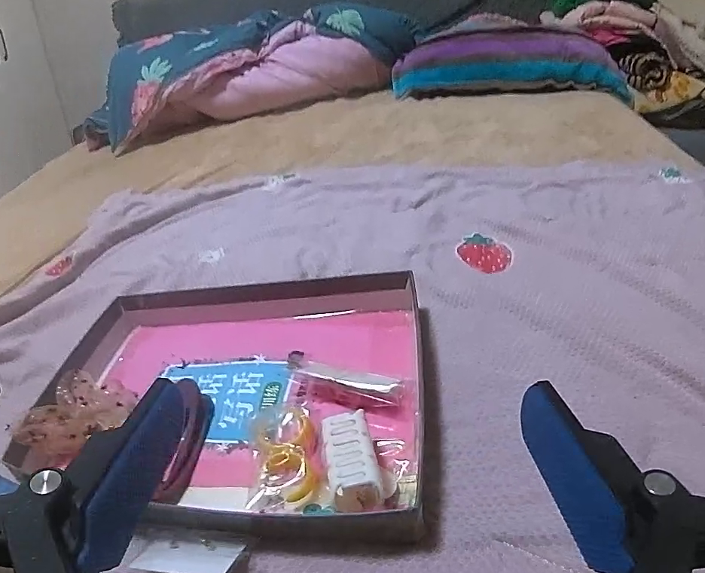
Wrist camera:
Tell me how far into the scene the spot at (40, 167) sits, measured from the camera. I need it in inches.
90.2
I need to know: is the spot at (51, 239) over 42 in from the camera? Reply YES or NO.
NO.
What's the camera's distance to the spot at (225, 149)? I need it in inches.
40.4
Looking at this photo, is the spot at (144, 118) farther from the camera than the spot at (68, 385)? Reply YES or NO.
YES.
